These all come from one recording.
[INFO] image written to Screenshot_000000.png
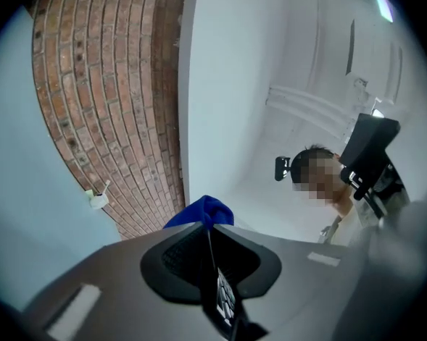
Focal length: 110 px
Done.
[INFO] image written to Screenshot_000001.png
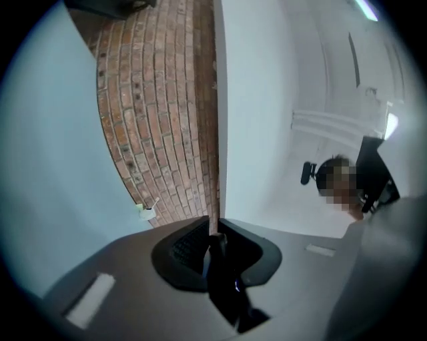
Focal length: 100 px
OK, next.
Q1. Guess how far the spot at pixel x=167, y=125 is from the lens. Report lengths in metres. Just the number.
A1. 0.526

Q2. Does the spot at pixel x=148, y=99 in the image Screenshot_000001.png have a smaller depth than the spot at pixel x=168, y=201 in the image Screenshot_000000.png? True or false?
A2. true

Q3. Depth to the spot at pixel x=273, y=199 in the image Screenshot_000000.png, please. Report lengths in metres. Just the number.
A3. 2.195

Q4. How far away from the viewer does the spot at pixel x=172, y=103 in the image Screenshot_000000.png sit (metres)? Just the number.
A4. 0.586

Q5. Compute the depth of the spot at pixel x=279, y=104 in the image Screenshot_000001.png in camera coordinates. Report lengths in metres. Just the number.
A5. 0.892

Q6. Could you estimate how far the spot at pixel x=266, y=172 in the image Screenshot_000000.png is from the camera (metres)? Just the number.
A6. 2.252

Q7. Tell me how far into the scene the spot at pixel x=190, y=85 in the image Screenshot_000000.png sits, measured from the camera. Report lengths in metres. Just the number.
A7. 0.469

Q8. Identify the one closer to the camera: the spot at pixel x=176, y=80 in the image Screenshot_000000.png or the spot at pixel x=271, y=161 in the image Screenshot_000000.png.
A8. spot at pixel x=176, y=80 in the image Screenshot_000000.png

